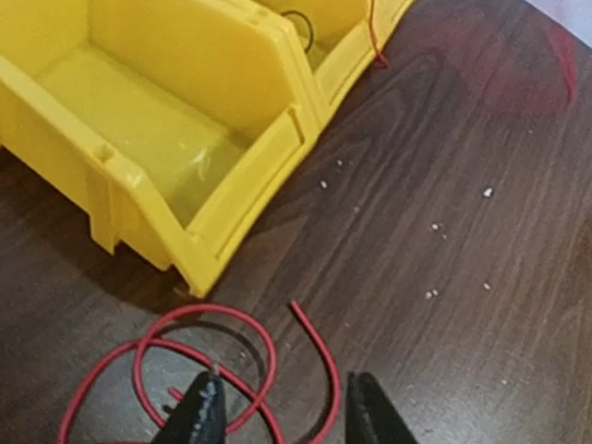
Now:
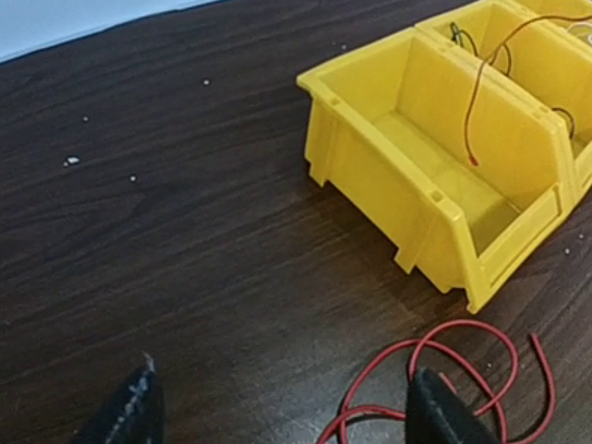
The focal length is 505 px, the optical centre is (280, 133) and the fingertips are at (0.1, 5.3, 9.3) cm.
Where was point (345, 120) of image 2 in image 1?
out of view
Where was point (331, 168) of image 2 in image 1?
[0, 130]
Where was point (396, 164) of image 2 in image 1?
[45, 115]
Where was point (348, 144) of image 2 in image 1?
[6, 98]
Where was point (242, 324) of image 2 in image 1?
out of view
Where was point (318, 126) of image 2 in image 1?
out of view
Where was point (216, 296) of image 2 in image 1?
out of view
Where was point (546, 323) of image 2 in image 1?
[309, 283]
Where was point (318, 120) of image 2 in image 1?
out of view
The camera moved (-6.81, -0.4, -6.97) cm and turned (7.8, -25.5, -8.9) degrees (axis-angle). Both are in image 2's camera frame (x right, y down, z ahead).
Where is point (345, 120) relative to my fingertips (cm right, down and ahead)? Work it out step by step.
In image 1: out of view, so can't triangulate
Estimated depth ≈ 30.0 cm
Right of the camera = (x − centre x) × depth / focal length = (345 − 280) × 30.0 / 505 = 3.9 cm
Down from the camera = (y − centre y) × depth / focal length = (120 − 133) × 30.0 / 505 = -0.8 cm
From the fingertips = (right, down, depth) − fingertips = (3.9, -0.8, 30.0) − (0.1, 5.3, 9.3) = (3.8, -6.1, 20.7) cm
Between the fingers? no
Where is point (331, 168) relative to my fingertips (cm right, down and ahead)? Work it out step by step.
In image 1: (0, 130)
Lens distortion: too large to triangulate
Estimated depth ≈ 35.0 cm
Right of the camera = (x − centre x) × depth / focal length = (331 − 280) × 35.0 / 505 = 3.5 cm
Down from the camera = (y − centre y) × depth / focal length = (168 − 133) × 35.0 / 505 = 2.4 cm
From the fingertips = (right, down, depth) − fingertips = (3.5, 2.4, 35.0) − (0.1, 5.3, 9.3) = (3.4, -2.9, 25.7) cm
Between the fingers? no
